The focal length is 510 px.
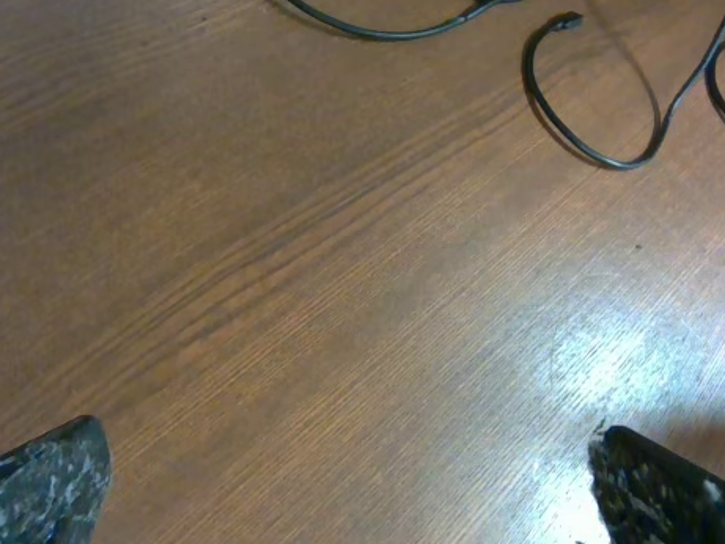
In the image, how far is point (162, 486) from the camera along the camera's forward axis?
248 mm

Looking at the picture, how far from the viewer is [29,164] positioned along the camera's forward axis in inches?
11.15

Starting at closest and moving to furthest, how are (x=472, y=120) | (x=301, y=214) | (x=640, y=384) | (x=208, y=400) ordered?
(x=208, y=400)
(x=301, y=214)
(x=640, y=384)
(x=472, y=120)

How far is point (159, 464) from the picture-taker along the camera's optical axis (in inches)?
9.88

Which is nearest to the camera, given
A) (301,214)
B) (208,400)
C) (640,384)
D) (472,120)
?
(208,400)

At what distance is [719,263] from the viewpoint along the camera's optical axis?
399 mm

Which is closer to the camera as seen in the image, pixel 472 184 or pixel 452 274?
pixel 452 274

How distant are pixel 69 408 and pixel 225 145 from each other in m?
0.17

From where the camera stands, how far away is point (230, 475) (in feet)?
0.84

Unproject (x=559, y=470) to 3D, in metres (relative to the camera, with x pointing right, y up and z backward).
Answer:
(0.118, -0.119, -0.306)

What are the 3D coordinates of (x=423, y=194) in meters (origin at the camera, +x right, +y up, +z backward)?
(0.041, 0.053, -0.346)

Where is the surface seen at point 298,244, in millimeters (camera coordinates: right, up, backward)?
(-39, 17, -310)

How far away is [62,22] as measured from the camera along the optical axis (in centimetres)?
31.8

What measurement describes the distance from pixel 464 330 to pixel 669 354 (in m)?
0.16

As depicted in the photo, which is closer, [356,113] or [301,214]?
[301,214]

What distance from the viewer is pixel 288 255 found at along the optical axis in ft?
1.00

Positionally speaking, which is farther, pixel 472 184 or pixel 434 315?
pixel 472 184

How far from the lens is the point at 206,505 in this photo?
0.25 metres

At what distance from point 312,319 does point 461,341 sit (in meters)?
0.09

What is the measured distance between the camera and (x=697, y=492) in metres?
0.07

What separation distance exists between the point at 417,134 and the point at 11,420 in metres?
0.29

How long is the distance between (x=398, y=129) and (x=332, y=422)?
20.3cm
